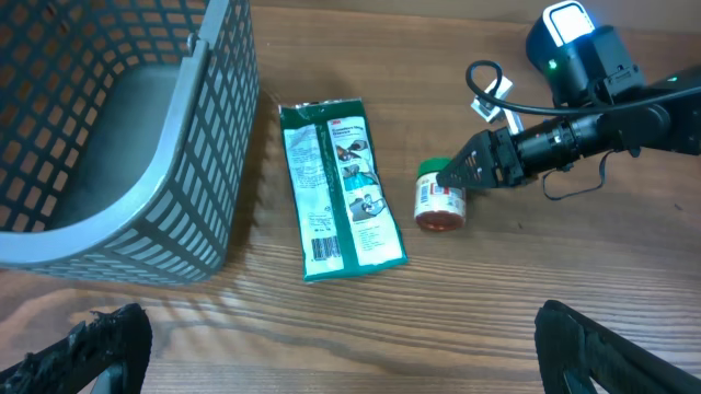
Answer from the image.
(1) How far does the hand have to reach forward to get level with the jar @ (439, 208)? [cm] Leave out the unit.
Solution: 32.3
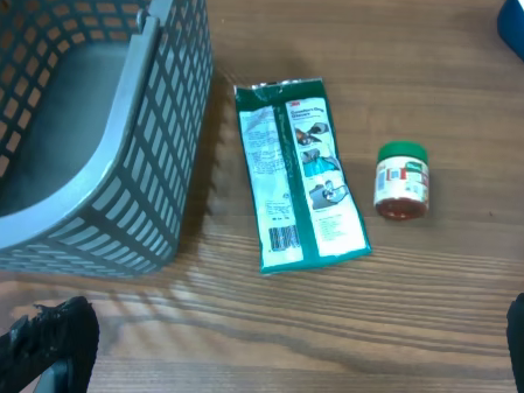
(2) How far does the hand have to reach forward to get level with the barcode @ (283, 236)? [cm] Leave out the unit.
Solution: 32.4
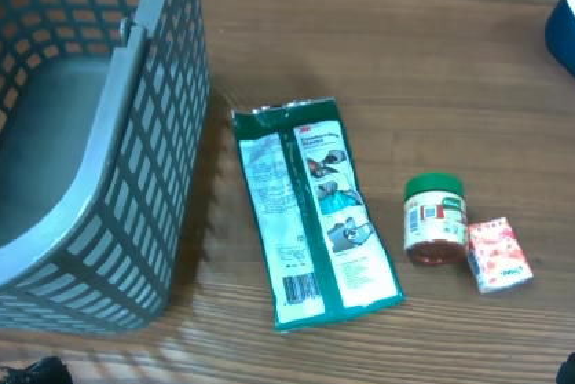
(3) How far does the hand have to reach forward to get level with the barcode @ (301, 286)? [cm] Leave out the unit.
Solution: 32.3
